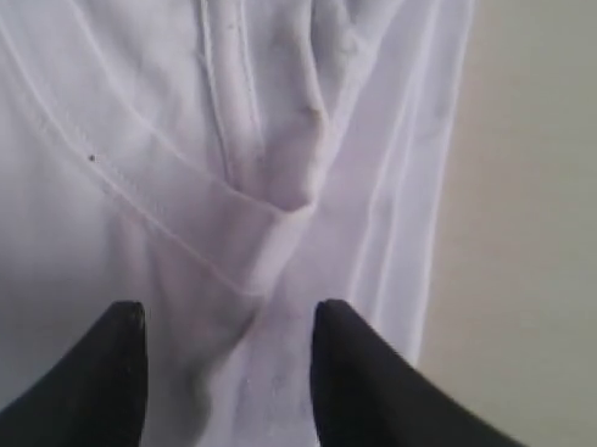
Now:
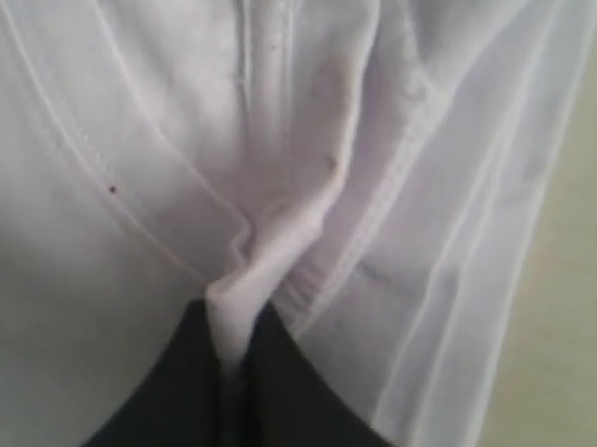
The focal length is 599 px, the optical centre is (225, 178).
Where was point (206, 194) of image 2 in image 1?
[175, 157]
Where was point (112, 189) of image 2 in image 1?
[91, 158]
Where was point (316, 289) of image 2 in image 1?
[276, 228]
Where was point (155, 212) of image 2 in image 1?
[131, 178]
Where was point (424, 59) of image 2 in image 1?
[353, 21]
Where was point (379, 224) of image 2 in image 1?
[324, 167]
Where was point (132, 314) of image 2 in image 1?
[117, 272]
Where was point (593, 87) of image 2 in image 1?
[482, 35]
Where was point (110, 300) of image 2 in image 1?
[96, 261]
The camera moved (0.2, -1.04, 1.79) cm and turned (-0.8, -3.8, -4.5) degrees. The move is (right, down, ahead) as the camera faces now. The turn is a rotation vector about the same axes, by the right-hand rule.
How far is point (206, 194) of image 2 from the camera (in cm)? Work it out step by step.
Same point in image 1: (175, 157)
Lens distortion: small
Corrected for the turn = (175, 157) rotated by (0.8, 3.8, 4.5) degrees = (217, 146)
Parallax in y = 146 − 194 = -48 px
Pixels from centre = 146 − 178 = -32 px
Depth = (focal length × move down − pixels from centre × move ahead) / parallax = (599 × (-1.04) − (-32) × 1.79) / (-48) = (-622.96 − (-57.28)) / (-48) = -565.68 / (-48) = 11.8 cm
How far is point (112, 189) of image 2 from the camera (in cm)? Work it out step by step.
Same point in image 1: (91, 158)
Lens distortion: small
Corrected for the turn = (91, 158) rotated by (0.8, 3.8, 4.5) degrees = (134, 141)
Parallax in y = 141 − 189 = -48 px
Pixels from centre = 141 − 178 = -37 px
Depth = (focal length × move down − pixels from centre × move ahead) / parallax = (599 × (-1.04) − (-37) × 1.79) / (-48) = (-622.96 − (-66.23)) / (-48) = -556.73 / (-48) = 11.6 cm
